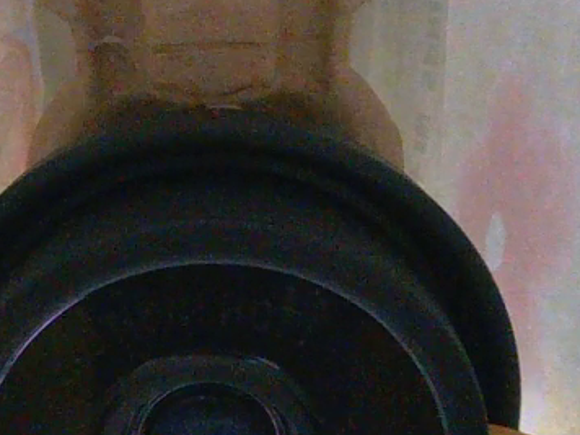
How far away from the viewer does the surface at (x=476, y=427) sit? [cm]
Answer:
8.0
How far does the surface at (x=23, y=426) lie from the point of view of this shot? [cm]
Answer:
7.3
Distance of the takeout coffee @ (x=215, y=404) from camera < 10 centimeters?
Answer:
yes
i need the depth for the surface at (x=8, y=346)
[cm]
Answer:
6.9
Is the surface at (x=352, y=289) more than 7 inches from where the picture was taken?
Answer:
no
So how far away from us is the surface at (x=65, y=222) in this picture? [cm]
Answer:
7.8
